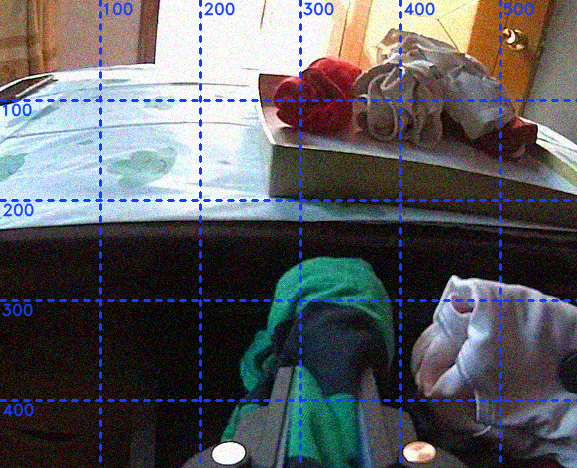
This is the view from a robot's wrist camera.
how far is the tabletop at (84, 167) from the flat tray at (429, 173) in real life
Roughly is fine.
Approx. 9 inches
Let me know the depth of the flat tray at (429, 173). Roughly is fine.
Approx. 8 inches
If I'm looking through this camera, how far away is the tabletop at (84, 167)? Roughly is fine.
Approx. 9 inches
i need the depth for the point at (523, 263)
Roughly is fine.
Approx. 9 inches
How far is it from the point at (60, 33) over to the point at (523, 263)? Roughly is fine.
Approx. 49 inches
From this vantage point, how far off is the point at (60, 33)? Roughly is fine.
Approx. 35 inches
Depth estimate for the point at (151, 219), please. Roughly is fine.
Approx. 7 inches
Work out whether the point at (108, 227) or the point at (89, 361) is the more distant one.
The point at (89, 361)
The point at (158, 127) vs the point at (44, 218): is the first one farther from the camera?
Yes
